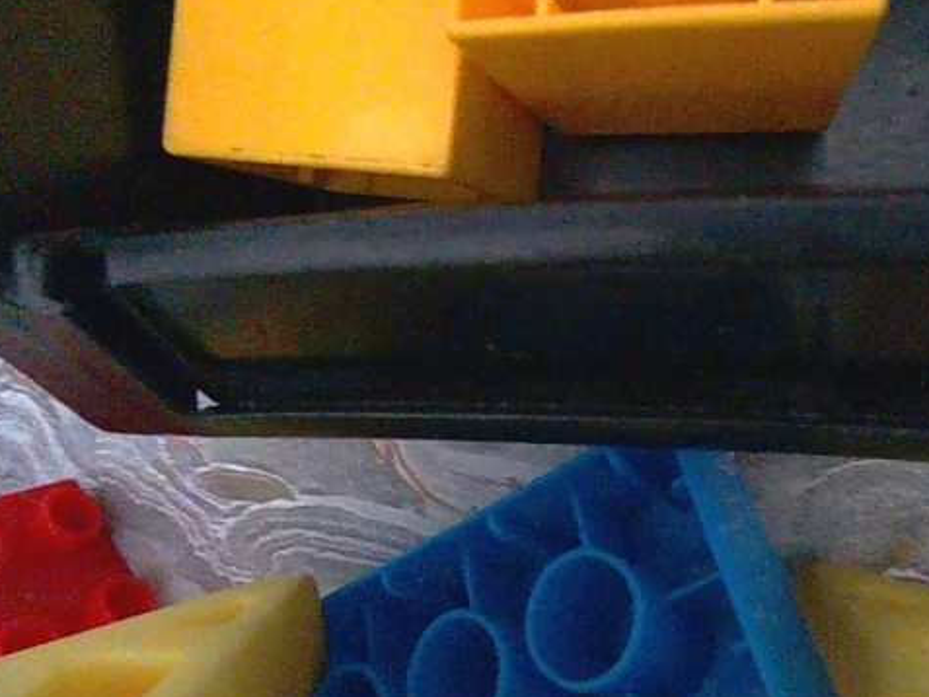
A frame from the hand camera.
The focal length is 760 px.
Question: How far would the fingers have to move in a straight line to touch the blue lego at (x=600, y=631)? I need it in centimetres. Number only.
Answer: 1.1

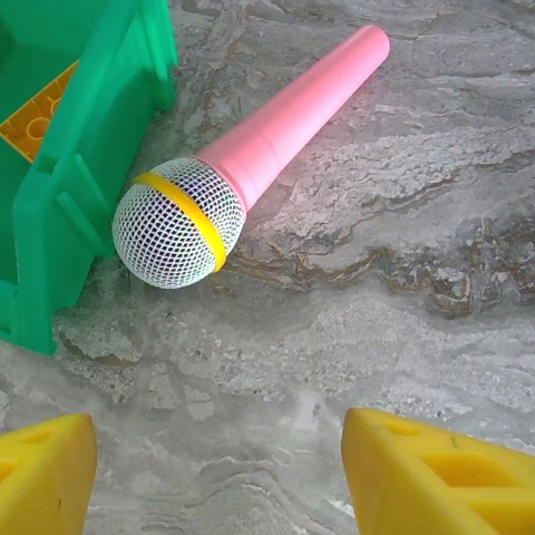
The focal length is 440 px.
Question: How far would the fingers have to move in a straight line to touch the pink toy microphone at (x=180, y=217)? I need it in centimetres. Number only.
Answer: 9.1

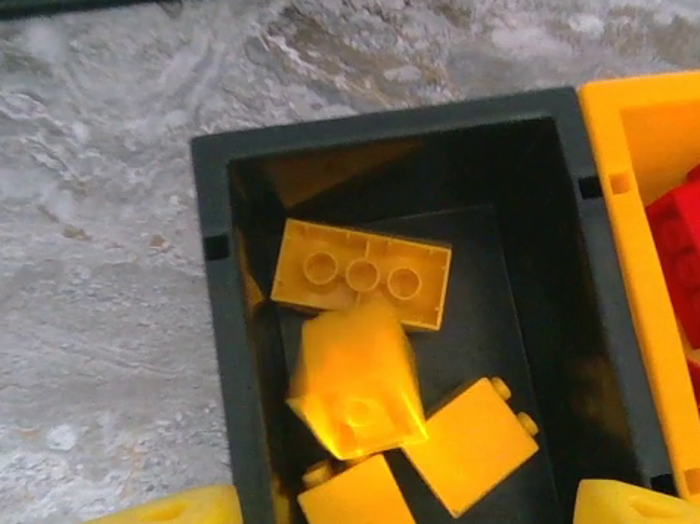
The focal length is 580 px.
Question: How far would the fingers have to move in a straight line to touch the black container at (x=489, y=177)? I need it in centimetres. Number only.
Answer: 15.5

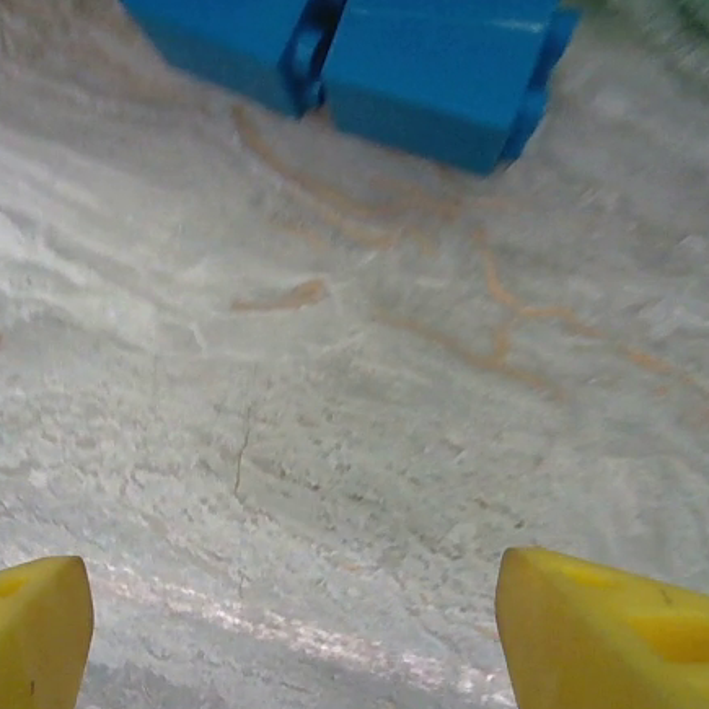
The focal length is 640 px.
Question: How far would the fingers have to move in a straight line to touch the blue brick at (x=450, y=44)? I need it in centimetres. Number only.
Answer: 10.1

